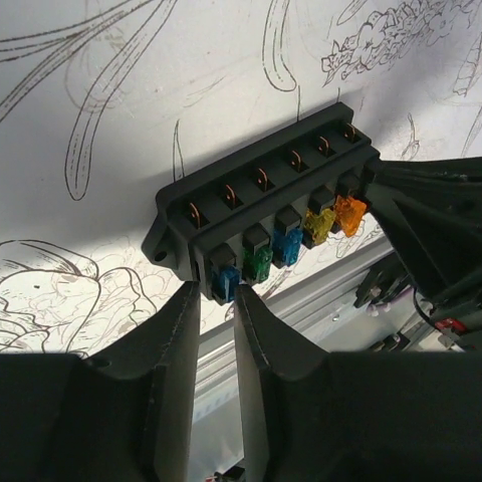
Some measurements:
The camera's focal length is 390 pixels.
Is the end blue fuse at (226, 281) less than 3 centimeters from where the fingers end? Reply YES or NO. YES
